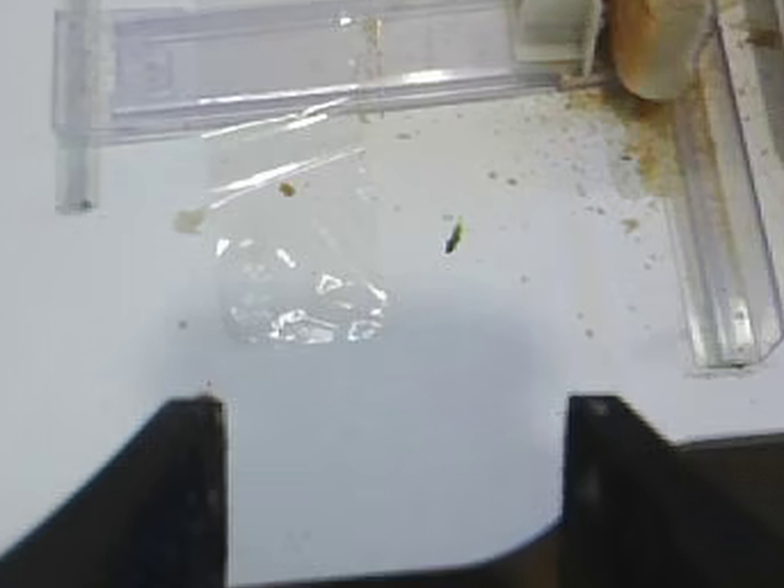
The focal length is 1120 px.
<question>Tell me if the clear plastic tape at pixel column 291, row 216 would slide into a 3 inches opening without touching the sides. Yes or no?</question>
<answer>yes</answer>
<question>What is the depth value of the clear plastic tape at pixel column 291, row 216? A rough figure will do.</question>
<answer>12 inches</answer>
